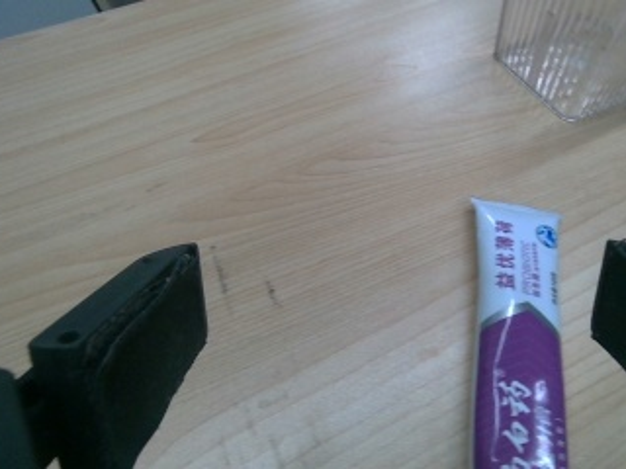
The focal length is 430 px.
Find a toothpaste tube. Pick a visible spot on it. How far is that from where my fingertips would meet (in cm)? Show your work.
Where the fingertips would meet: at (390, 262), depth ≈ 11.4 cm
Toothpaste tube: at (519, 432), depth ≈ 15.1 cm
Forward = object depth - fingertip depth = 15.1 - 11.4 = 3.7 cm
Right of the fingertips ≈ 5.0 cm
Down from the fingertips ≈ 6.4 cm
Distance = √(forward² + right² + down²) = √(3.7² + 5.0² + 6.4²) = 8.9 cm
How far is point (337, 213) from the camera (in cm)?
23.0
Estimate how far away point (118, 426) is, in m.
0.063
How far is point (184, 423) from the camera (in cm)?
17.6
